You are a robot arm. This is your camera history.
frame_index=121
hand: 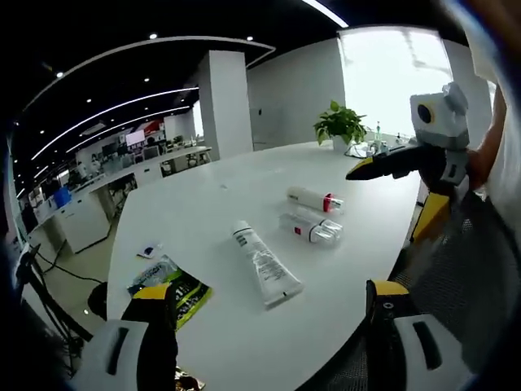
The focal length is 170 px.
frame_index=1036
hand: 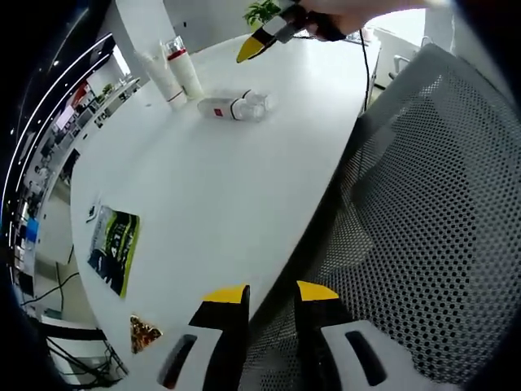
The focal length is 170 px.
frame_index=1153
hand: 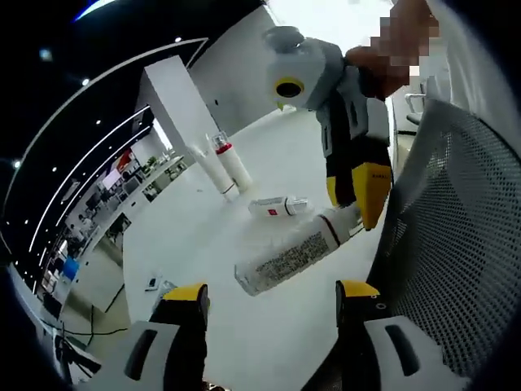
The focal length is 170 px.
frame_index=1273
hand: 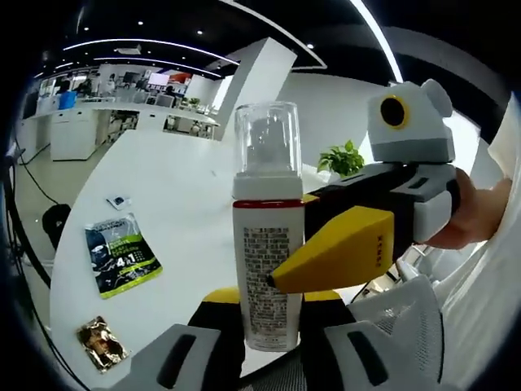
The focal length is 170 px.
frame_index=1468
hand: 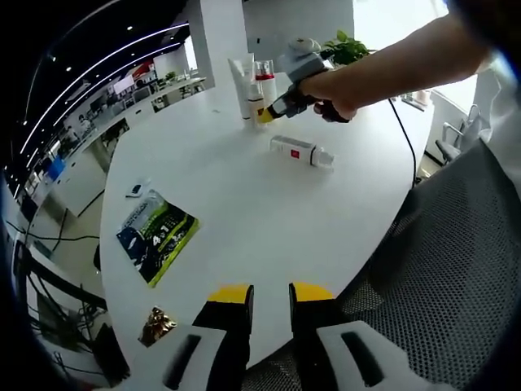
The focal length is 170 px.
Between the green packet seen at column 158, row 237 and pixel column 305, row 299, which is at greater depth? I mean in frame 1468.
The green packet seen at column 158, row 237, by depth.
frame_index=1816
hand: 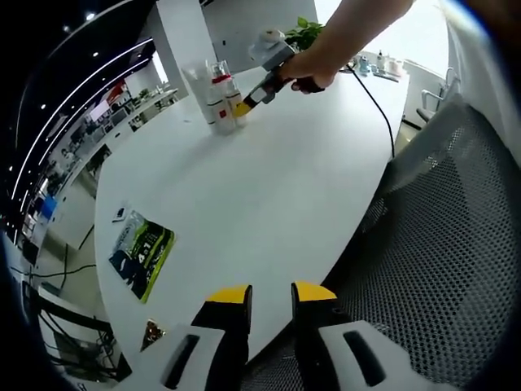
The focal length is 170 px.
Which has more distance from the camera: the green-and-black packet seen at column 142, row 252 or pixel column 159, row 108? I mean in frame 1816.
Pixel column 159, row 108 is farther.
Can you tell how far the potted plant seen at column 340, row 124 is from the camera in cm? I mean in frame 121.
Roughly 100.3 cm from the viewpoint.
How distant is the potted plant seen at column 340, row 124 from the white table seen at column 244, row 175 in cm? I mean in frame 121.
~77.1 cm
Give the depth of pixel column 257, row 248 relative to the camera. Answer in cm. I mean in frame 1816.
It's roughly 18.5 cm from the lens.
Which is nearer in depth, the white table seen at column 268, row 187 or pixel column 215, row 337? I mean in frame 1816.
I'd say pixel column 215, row 337.
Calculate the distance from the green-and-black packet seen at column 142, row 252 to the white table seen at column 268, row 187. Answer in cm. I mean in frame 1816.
Best guess: 21.8 cm.
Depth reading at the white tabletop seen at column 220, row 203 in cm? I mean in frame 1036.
I'd estimate 17.5 cm.
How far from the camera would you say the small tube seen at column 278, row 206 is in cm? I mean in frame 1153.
Approximately 30.4 cm.
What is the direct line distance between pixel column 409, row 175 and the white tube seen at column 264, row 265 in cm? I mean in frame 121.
Roughly 82.0 cm.
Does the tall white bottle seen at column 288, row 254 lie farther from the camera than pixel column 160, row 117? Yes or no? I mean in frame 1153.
no
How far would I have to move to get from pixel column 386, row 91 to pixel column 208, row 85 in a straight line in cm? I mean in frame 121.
About 277.1 cm, straight-line.
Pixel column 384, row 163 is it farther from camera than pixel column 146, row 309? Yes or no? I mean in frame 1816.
yes
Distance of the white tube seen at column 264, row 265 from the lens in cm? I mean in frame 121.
About 25.6 cm.
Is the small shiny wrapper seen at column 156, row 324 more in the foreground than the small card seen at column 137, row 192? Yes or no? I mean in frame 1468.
yes
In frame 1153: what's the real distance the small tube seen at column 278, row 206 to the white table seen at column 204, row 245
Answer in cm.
Close to 18.3 cm.
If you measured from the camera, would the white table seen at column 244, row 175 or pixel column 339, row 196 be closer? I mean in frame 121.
The closer one is pixel column 339, row 196.
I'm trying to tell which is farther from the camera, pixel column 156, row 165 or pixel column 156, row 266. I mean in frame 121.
Pixel column 156, row 165.
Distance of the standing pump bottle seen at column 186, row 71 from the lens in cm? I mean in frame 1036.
25.1 cm.
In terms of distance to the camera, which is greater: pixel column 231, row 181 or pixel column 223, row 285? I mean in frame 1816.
Pixel column 231, row 181 is further.
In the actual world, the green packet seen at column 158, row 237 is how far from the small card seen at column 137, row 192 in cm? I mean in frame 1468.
My estimate is 15.9 cm.
